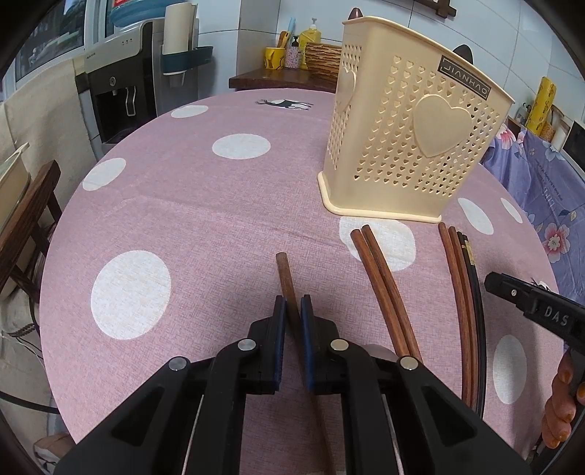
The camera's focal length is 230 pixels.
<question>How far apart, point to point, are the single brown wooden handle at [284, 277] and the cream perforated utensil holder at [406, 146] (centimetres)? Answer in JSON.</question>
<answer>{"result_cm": 12.4}</answer>
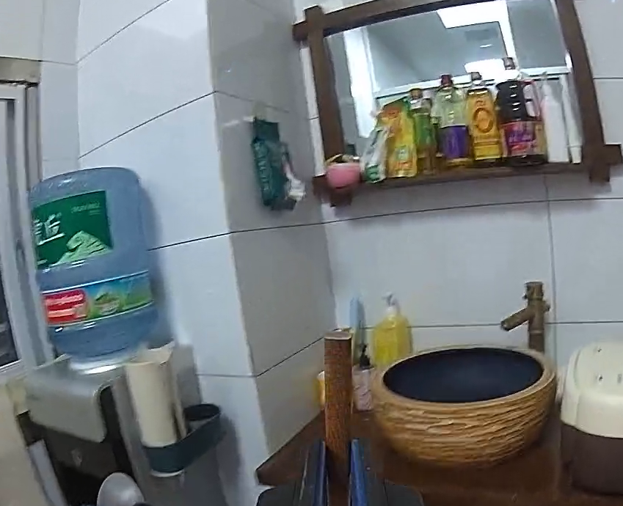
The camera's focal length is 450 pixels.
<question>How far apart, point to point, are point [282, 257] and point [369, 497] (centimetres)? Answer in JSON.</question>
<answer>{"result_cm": 95.9}</answer>
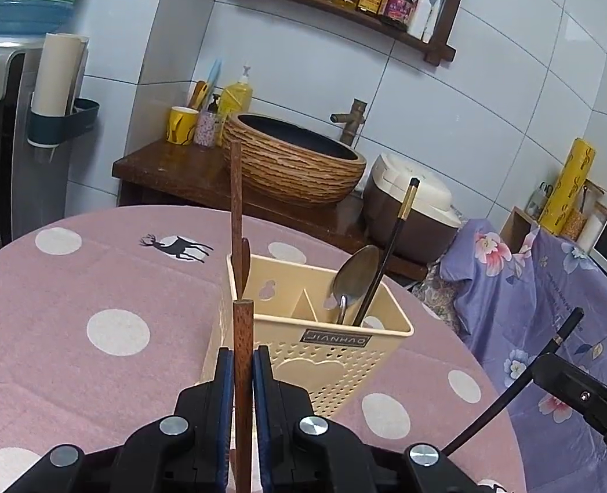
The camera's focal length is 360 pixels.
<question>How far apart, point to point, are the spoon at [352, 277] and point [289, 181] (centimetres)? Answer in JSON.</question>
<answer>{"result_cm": 52.1}</answer>
